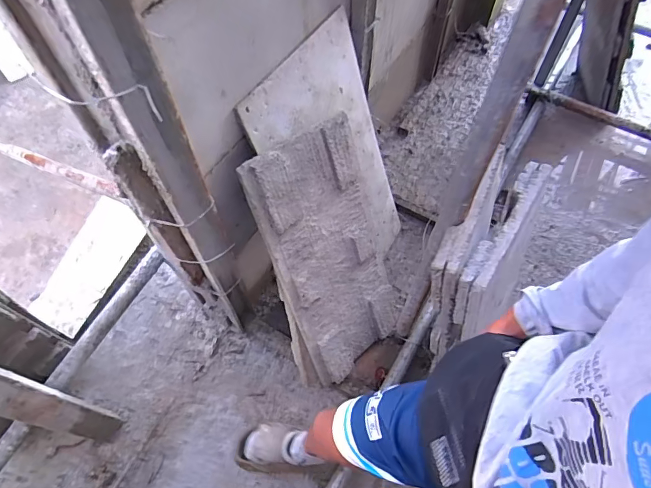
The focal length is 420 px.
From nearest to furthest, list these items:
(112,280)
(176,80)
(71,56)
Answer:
(71,56)
(176,80)
(112,280)

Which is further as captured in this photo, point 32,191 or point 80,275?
point 32,191

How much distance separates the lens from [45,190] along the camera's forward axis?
5.672 ft

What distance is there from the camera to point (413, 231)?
163.8 cm

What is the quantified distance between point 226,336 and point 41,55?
1.00 meters

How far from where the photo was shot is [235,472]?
4.056ft

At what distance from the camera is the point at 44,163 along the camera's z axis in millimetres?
1429

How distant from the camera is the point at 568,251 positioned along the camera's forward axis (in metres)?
1.57

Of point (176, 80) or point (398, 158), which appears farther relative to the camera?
point (398, 158)

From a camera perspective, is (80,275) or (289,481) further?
(80,275)

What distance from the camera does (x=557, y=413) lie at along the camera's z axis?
0.35 metres

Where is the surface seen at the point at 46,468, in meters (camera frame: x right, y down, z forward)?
(-0.817, 0.658, 1.237)

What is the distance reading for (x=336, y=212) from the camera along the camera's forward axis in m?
1.15

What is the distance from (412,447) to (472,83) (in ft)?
6.27

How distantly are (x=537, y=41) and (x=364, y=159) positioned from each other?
850mm

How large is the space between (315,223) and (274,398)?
60.8cm

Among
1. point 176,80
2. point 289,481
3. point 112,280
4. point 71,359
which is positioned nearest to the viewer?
point 176,80

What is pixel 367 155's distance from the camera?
133.9 cm

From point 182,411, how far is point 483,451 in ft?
3.64

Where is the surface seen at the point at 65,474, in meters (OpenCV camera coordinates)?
(-0.760, 0.673, 1.233)

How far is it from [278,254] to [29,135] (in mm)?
1587

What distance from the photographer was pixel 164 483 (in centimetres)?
122.2

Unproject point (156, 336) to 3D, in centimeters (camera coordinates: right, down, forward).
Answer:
(-58.3, 31.7, 145.4)
